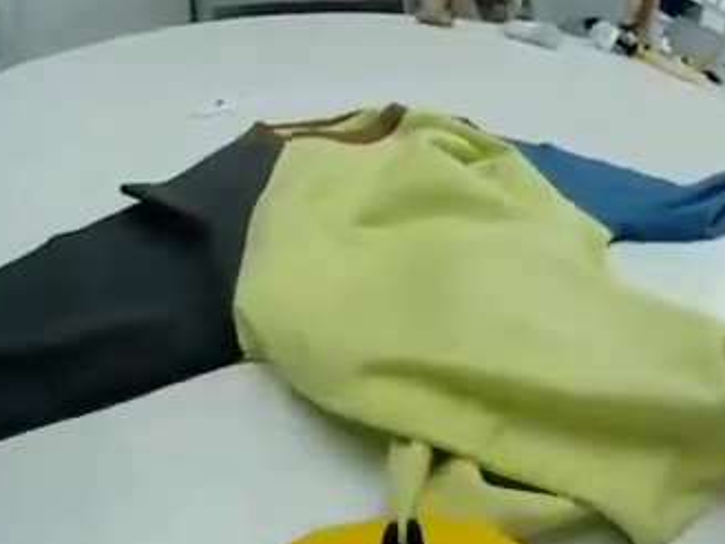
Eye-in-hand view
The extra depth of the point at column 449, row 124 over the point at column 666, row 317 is 18 cm.
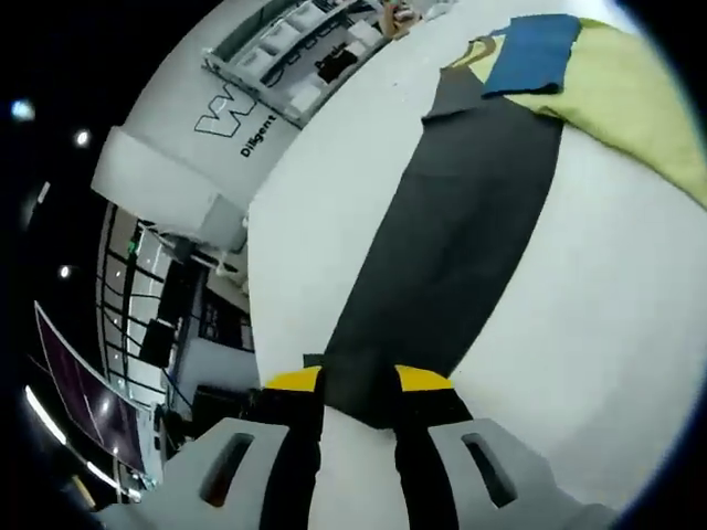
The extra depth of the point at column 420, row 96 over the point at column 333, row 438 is 12 cm.
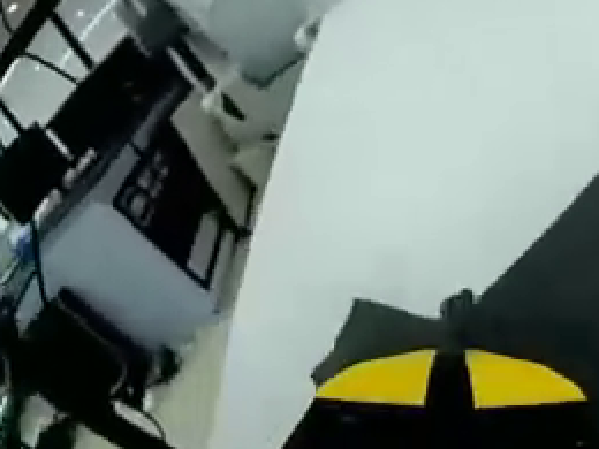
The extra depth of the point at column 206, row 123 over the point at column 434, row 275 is 209 cm.
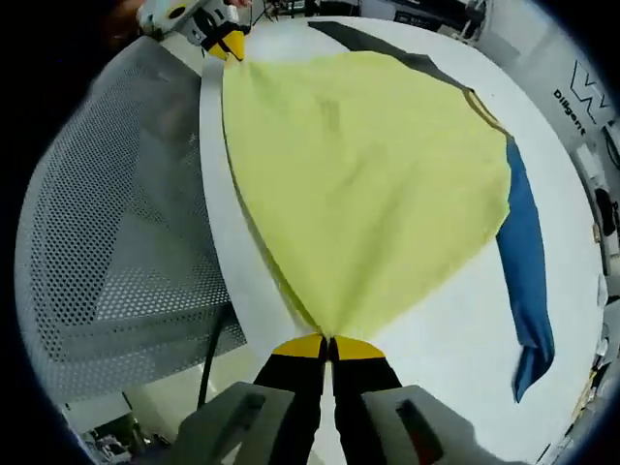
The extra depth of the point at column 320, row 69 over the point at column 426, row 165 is 4 cm.
